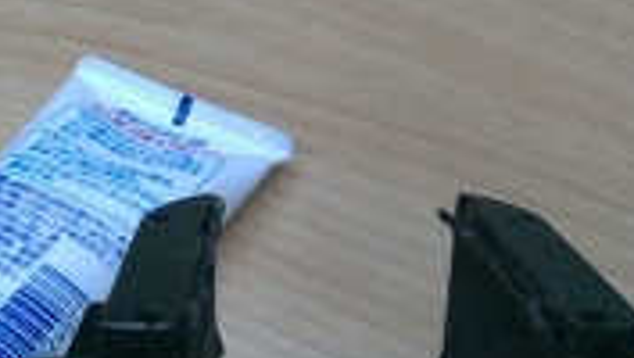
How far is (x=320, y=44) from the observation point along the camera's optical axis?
0.217 meters

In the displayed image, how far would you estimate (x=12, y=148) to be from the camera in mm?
168

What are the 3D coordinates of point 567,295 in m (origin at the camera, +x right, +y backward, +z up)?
(0.025, -0.078, -0.012)

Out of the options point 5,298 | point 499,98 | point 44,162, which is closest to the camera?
point 5,298

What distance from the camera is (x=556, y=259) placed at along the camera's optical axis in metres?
0.086

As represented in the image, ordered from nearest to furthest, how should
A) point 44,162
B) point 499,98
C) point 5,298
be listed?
point 5,298 < point 44,162 < point 499,98

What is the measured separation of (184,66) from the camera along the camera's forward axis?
0.690 ft

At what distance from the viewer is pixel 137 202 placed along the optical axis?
0.521 ft

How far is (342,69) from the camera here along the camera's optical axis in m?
0.212

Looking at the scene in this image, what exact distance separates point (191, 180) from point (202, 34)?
6.4cm

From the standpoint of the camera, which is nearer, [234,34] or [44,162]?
[44,162]

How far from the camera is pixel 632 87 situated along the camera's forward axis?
21.1 cm

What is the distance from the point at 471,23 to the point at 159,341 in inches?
6.84

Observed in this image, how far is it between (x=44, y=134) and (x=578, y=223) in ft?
0.406

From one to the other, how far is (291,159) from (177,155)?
0.100 feet

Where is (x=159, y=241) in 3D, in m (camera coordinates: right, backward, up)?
(-0.018, -0.088, -0.007)

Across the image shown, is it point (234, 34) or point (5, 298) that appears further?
point (234, 34)

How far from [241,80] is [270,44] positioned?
15 millimetres

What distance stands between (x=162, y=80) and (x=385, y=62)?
0.196 ft

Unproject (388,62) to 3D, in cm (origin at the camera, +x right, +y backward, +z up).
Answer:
(1.9, -21.3, 3.1)

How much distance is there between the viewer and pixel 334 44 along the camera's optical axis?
21.7 centimetres

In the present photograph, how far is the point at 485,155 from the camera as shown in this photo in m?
0.195
